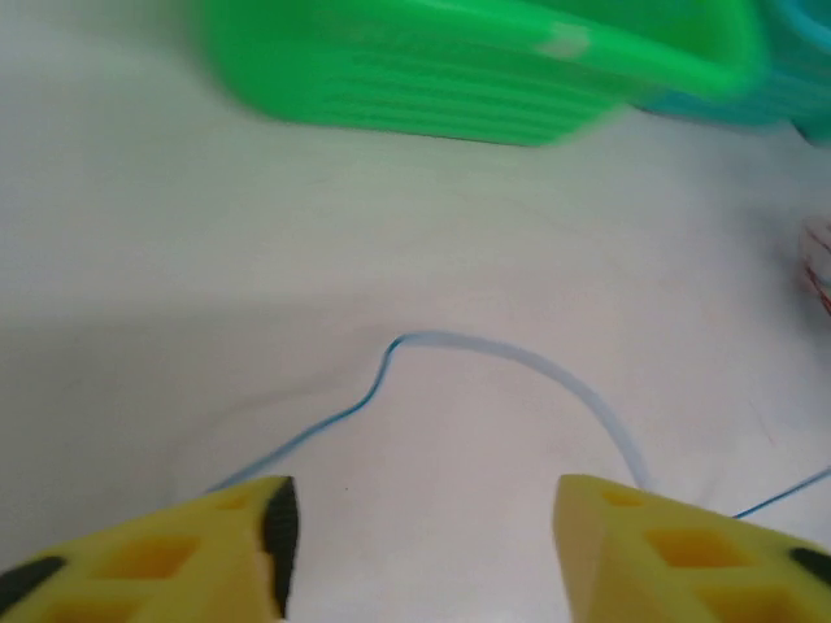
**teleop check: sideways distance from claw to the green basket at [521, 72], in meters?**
0.036 meters to the right

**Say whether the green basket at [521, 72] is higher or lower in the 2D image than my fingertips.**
higher

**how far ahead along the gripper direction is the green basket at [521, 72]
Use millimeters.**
134 millimeters

